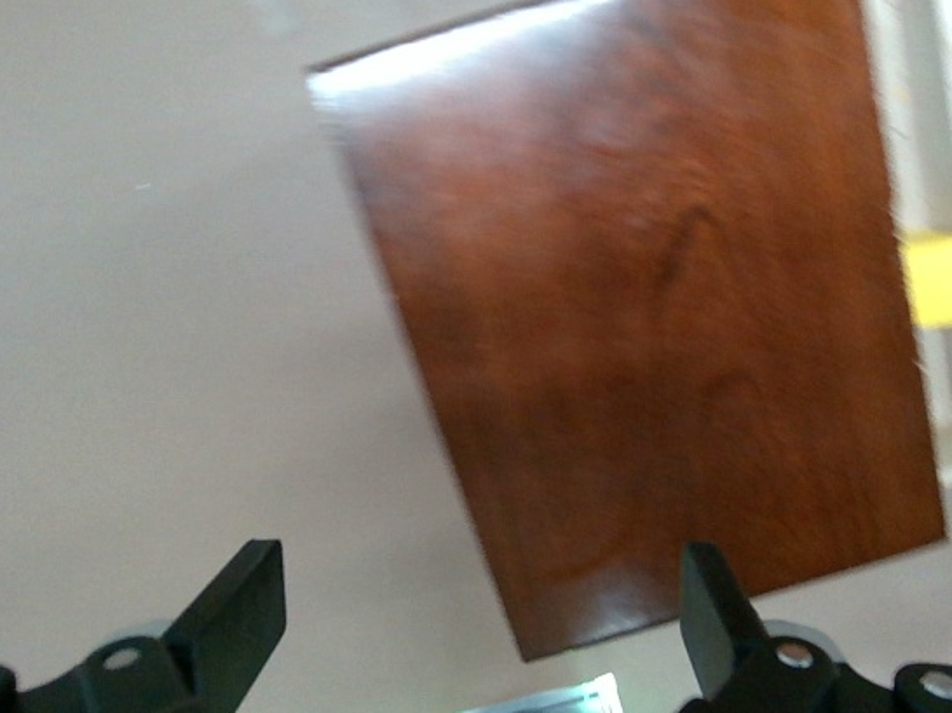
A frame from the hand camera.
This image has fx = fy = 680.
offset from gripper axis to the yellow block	right by 26.9 centimeters / up by 6.6 centimeters
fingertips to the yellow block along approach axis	26.2 centimeters
